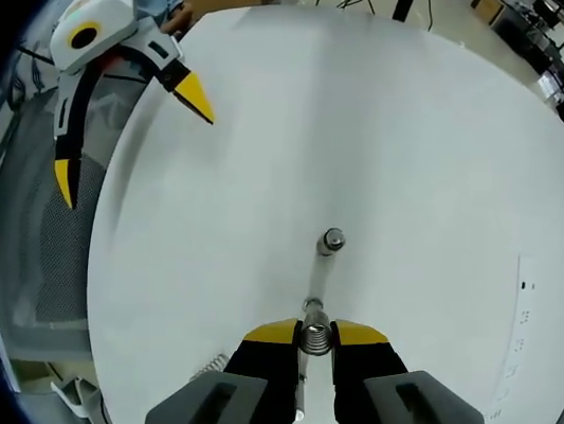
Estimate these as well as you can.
[request] What distance is there between the point at [311, 278] and the point at [368, 191] in centimeters? A rough figure will do.
[reply] Approximately 10 cm.
[request] How much distance separates the camera from the point at [312, 50] in centimeters? A rough figure will do.
[reply] Roughly 26 cm from the viewpoint.
[request] Please determine whether the point at [431, 72] is closer to the camera than the point at [311, 278].
[reply] no
